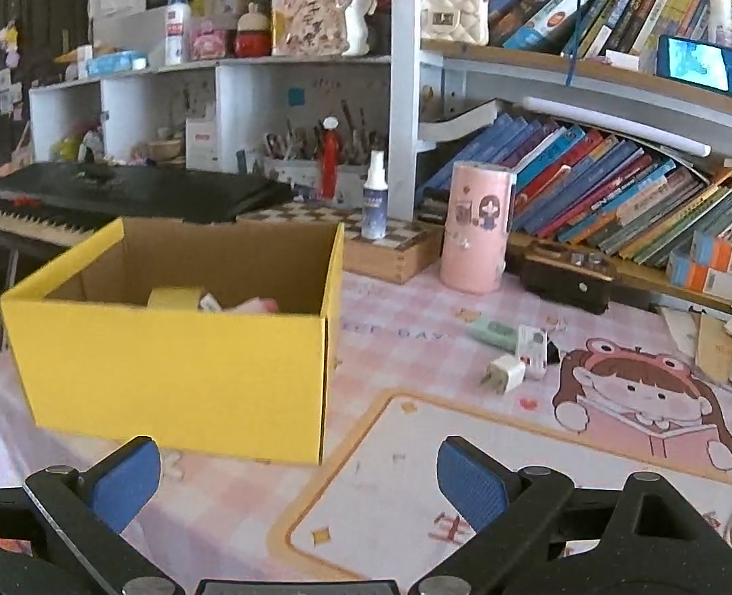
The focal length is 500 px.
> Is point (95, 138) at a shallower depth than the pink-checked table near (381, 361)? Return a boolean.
False
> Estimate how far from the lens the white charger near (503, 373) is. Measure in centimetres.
The camera sees the white charger near (503, 373) at a depth of 43.4 cm.
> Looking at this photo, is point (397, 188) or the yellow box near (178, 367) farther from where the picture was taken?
Of point (397, 188) and the yellow box near (178, 367), the one with the larger depth is point (397, 188).
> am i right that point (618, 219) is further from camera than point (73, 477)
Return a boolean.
True
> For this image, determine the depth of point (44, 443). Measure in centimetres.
In this image, the depth of point (44, 443) is roughly 34.3 cm.
